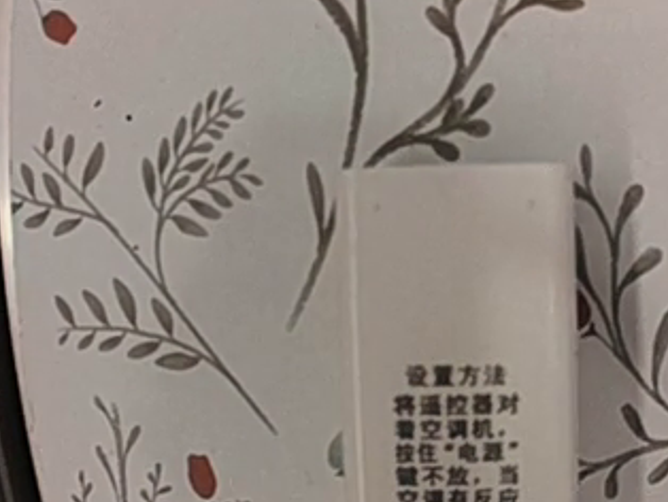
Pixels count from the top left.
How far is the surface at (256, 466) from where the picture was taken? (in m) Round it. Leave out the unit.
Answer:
0.12
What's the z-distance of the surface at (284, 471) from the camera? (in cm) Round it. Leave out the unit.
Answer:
12
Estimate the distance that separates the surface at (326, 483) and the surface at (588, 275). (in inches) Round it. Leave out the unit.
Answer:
2
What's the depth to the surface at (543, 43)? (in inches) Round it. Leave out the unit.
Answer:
4
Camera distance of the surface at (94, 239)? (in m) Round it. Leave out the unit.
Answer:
0.13
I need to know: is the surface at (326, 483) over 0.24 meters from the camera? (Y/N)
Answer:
N
